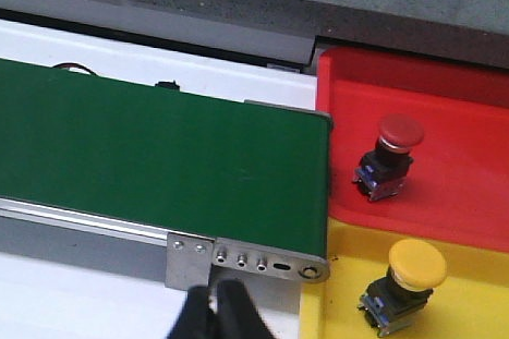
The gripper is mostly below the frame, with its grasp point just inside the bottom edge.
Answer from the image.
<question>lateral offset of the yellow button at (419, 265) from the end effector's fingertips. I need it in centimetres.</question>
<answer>13.2 centimetres right</answer>
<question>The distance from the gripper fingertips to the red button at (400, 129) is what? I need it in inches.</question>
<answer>14.6 inches</answer>
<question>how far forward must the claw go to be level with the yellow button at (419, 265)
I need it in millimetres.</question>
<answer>216 millimetres</answer>
